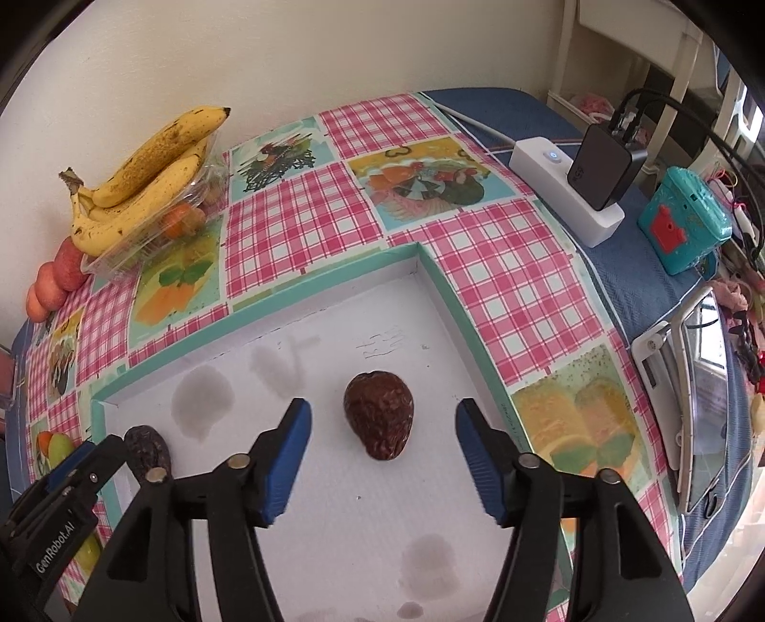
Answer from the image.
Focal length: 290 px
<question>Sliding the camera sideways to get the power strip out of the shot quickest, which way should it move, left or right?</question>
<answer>Left.</answer>
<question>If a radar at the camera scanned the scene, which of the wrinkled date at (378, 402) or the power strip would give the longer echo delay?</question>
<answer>The power strip.</answer>
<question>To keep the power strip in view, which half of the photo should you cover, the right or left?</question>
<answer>Left.</answer>
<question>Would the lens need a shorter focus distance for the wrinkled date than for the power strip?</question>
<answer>Yes.</answer>
